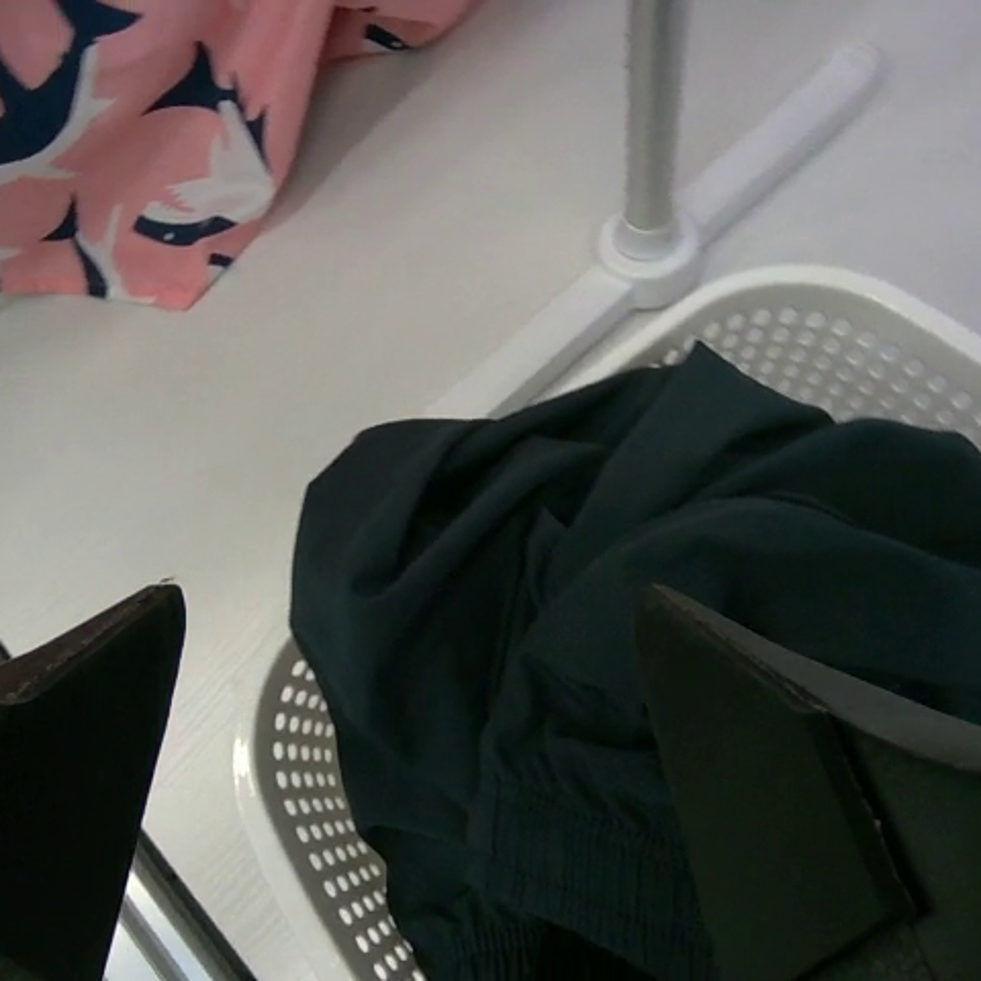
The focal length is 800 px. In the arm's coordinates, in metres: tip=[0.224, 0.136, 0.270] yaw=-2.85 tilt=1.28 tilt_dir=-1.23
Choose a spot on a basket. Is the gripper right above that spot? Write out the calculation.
Basket: pixel (836, 338)
Spot straight below the gripper: (481, 718)
Error right in the picture: about 0.168 m
Error up in the picture: about 0.171 m
Picture right, in the arm's axes = (cos(yaw), sin(yaw)) = (cos(-2.85), sin(-2.85)) = (-0.958, -0.287)
Picture up, in the arm's axes = (-sin(yaw), cos(yaw)) = (0.287, -0.958)
Move = error right * picture right + error up * picture up = 0.168 * (-0.958, -0.287) + 0.171 * (0.287, -0.958) = (-0.112, -0.212) m
New position = tip + move = (0.224, 0.136) + (-0.112, -0.212) = (0.112, -0.076) m
Length of the move = sqrt((-0.112)^2 + (-0.212)^2) = 0.240 m
Lined up (within 0.02 m)? 0.240 >= 0.02, so no
